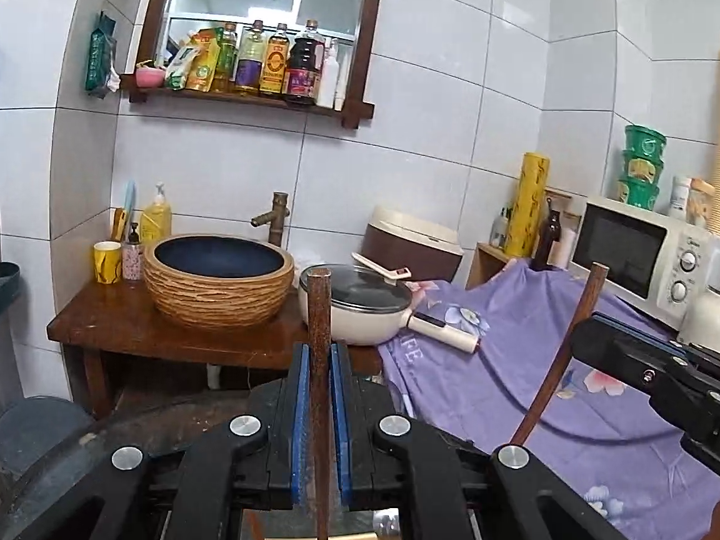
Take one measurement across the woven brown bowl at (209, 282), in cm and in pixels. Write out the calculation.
True size: about 34.5 cm
Edge pixels: (144, 278), (290, 285)
Size in pixels = sqrt((290 - 144)^2 + (285 - 278)^2) = 146 px
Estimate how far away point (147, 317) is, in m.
0.852
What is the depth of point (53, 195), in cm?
70.6
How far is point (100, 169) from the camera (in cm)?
96.8
